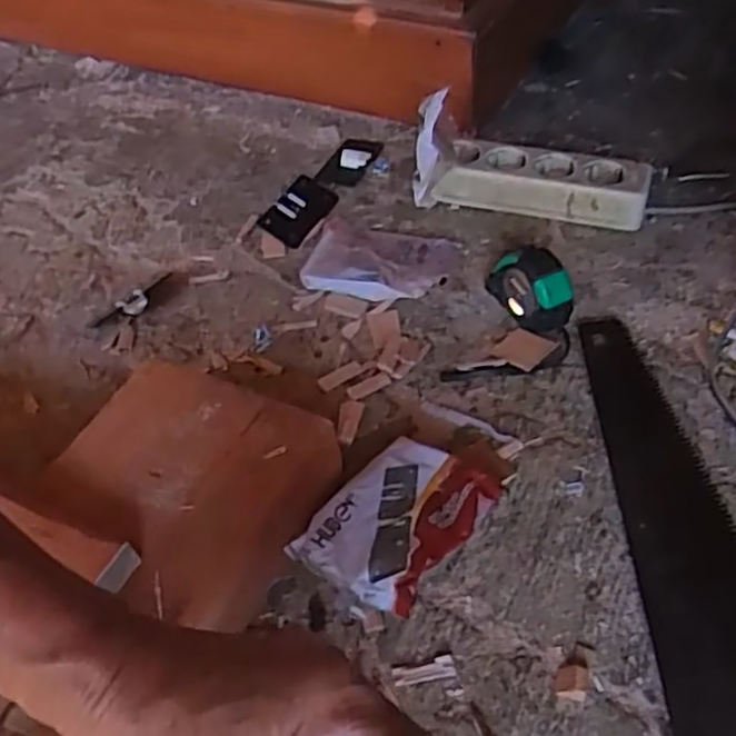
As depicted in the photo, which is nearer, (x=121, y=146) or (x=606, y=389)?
(x=606, y=389)

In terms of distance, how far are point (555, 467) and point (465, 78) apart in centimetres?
43.2

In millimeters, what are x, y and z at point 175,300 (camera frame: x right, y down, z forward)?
(-173, -60, 699)

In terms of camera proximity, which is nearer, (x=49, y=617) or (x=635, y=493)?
(x=49, y=617)

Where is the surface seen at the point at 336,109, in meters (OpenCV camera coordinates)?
(-0.036, -0.294, 0.884)

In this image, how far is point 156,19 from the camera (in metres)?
0.94

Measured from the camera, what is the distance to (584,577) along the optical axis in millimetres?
490

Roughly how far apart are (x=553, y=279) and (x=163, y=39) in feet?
2.06

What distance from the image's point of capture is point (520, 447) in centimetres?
55.7

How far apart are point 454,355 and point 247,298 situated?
0.20m

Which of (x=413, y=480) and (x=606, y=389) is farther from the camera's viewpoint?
(x=606, y=389)

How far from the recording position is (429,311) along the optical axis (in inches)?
26.04

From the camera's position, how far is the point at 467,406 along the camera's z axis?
0.60m

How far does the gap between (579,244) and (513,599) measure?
35.5 centimetres

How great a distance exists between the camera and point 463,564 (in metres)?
0.51

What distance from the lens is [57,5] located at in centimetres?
100.5

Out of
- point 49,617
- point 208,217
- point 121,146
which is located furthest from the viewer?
point 121,146

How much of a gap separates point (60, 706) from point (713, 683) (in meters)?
0.35

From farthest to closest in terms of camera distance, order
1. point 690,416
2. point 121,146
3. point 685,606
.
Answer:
point 121,146, point 690,416, point 685,606

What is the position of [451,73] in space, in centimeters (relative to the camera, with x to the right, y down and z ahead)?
(8.6, -30.0, 79.3)

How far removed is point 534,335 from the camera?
63.5cm

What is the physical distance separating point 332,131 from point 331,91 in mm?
93

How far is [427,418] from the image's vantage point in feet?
1.94
